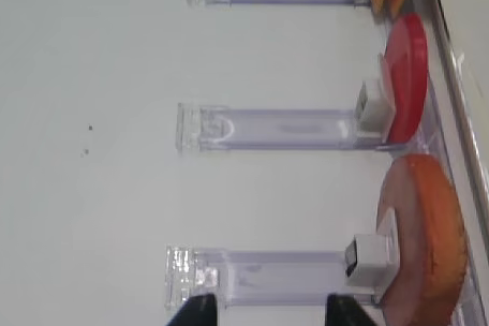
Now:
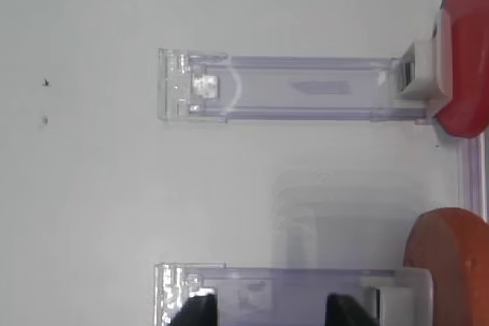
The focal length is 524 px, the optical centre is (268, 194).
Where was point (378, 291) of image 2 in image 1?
[354, 242]
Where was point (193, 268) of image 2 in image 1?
[198, 253]
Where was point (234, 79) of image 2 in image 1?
[235, 123]
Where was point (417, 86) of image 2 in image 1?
[370, 107]
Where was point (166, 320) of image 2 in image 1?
[176, 296]
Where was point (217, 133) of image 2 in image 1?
[221, 158]
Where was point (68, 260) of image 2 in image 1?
[94, 249]
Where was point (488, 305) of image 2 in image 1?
[430, 188]
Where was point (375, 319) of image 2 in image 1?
[354, 261]
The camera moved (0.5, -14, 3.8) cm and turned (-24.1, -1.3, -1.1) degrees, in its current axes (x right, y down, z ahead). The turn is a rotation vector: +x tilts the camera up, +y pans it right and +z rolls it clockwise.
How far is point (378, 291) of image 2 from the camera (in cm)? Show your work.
In image 1: (354, 242)
Lens distortion: small
Corrected for the turn = (354, 242) rotated by (24.1, 1.3, 1.1) degrees = (372, 17)
Disparity in y = 17 - 291 = -274 px
Pixels from centre = 17 - 194 = -177 px
Depth = (focal length * move down - pixels from centre * move ahead) / disparity = (524 * (-14) - (-177) * 3.8) / (-274) = (-7336 - (-672.6)) / (-274) = -6663.4 / (-274) = 24.3 cm
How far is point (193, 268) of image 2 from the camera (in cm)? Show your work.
In image 1: (198, 253)
Lens distortion: small
Corrected for the turn = (198, 253) rotated by (24.1, 1.3, 1.1) degrees = (209, 26)
Disparity in y = 26 - 268 = -242 px
Pixels from centre = 26 - 194 = -168 px
Depth = (focal length * move down - pixels from centre * move ahead) / disparity = (524 * (-14) - (-168) * 3.8) / (-242) = (-7336 - (-638.4)) / (-242) = -6697.6 / (-242) = 27.7 cm
